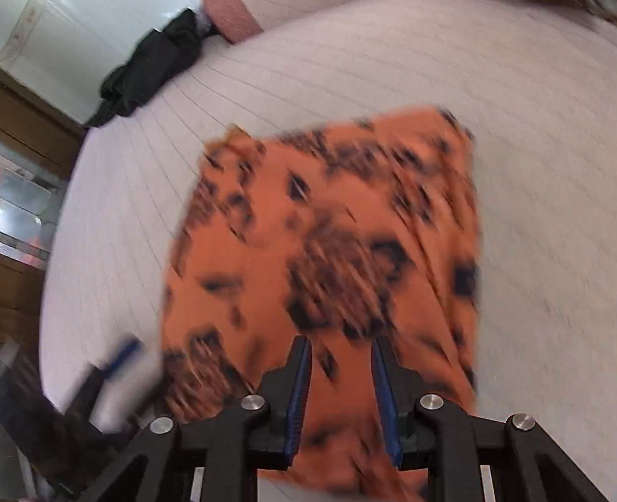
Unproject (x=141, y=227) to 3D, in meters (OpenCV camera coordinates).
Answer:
(-0.228, -0.034, 0.371)

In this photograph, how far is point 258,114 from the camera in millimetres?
343

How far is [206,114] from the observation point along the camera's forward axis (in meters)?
0.400

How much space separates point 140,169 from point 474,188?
1.547 ft

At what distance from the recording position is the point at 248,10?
1.284 feet

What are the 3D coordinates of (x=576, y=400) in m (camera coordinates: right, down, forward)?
(0.165, 0.093, 0.117)

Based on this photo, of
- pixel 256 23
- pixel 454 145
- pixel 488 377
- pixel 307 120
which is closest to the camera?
pixel 488 377

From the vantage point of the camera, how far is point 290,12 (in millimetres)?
387

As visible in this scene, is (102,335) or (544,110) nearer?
(544,110)

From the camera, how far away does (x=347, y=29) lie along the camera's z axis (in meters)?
0.347

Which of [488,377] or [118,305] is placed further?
[118,305]

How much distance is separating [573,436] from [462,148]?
21.1 centimetres

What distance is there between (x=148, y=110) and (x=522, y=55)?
63.8 cm

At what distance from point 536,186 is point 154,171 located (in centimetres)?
46.7

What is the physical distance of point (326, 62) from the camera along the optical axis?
330mm

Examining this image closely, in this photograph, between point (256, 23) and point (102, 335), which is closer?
point (102, 335)

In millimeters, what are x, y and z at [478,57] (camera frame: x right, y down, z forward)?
(170, -206, 235)

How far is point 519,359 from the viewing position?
147 mm

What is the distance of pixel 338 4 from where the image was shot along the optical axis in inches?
14.37

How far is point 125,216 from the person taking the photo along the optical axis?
1.334 ft

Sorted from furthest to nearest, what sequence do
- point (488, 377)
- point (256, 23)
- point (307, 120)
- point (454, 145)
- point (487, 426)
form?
point (256, 23) → point (307, 120) → point (454, 145) → point (488, 377) → point (487, 426)

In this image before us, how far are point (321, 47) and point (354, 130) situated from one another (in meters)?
0.216
